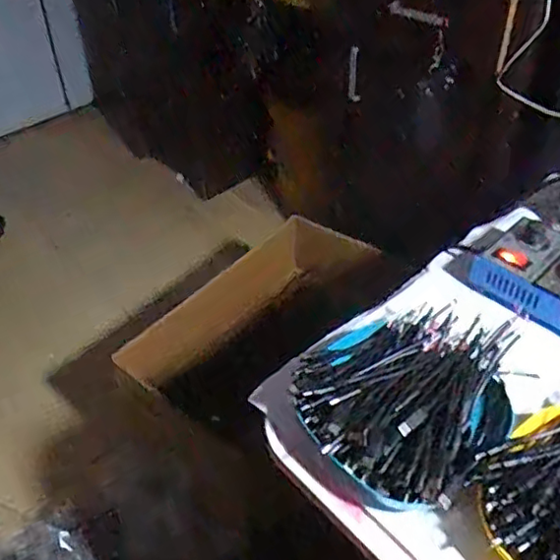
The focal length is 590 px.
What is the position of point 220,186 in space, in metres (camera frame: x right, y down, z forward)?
(-0.157, -0.250, 1.557)

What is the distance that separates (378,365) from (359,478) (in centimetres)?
8.6

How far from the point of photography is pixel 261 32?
1.047m

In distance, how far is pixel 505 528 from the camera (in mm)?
368

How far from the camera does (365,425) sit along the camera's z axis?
1.374 ft

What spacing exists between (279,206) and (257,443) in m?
0.764

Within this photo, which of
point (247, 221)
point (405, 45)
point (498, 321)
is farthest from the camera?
point (247, 221)

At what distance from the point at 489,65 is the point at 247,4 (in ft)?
1.326

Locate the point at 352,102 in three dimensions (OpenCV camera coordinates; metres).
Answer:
(0.126, -0.307, 1.008)

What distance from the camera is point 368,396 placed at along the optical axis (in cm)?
43.9

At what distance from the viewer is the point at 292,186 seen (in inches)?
60.37

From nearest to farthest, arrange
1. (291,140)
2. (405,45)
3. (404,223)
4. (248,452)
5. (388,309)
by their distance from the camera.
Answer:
(388,309) → (405,45) → (248,452) → (404,223) → (291,140)

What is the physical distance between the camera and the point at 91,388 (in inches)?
46.90

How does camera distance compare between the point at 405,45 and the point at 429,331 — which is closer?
the point at 429,331

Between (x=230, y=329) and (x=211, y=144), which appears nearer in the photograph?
(x=230, y=329)

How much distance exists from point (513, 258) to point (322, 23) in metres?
0.699

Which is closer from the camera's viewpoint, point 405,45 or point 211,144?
point 405,45

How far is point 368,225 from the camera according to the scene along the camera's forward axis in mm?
1096

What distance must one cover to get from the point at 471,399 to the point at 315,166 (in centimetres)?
104.2

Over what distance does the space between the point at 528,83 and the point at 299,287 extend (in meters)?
0.536

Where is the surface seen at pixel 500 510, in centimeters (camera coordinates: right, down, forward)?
(13.0, 13.5, 37.2)

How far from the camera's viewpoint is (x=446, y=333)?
0.483 meters

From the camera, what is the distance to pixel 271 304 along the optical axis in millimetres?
1143
